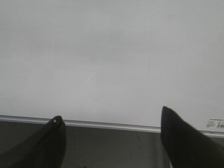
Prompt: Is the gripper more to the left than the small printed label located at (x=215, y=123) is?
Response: yes

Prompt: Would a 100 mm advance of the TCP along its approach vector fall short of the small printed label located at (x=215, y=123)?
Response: yes

